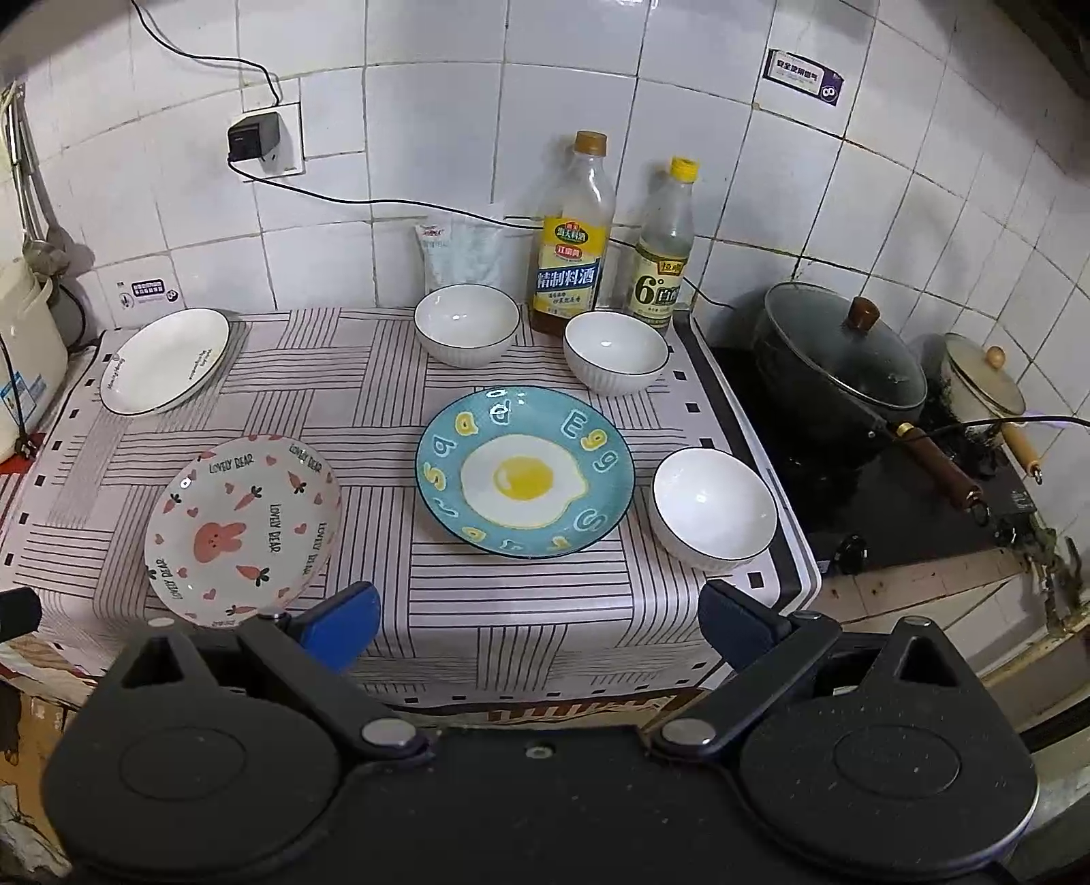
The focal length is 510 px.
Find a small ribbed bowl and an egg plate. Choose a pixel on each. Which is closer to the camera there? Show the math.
Small ribbed bowl: pixel (611, 351), depth ≈ 58.7 cm
Egg plate: pixel (524, 471), depth ≈ 48.3 cm
Compare the depths: 48.3 < 58.7
Closer to the camera: egg plate
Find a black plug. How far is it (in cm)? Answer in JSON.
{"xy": [255, 136], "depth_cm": 37.4}
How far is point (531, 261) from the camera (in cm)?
62.7
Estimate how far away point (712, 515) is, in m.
0.453
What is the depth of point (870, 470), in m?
0.648
